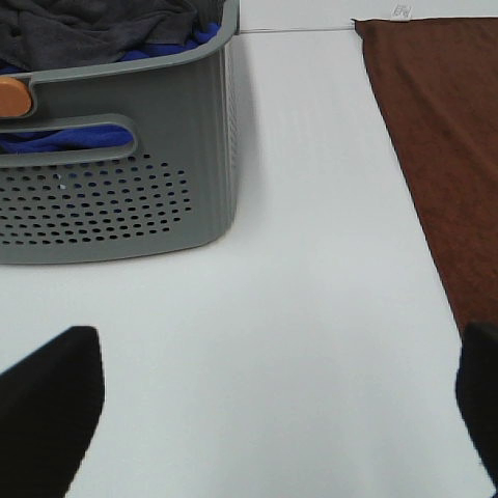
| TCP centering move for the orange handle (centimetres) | 15 left, 4 up |
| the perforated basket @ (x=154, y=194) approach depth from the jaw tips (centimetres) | 27 |
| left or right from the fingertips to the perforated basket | left |
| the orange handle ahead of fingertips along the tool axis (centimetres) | 20 |
